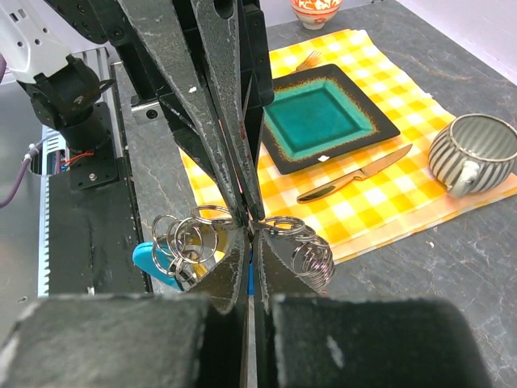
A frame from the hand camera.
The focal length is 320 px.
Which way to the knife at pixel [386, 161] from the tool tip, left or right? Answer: The answer is right.
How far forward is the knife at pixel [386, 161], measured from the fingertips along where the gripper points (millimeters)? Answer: 267mm.
